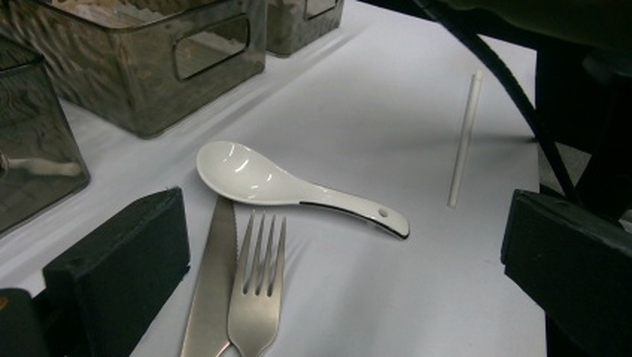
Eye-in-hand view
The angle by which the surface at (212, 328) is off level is 2°.
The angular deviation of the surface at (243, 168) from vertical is 56°.
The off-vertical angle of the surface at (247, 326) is 89°.
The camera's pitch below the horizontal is 44°.
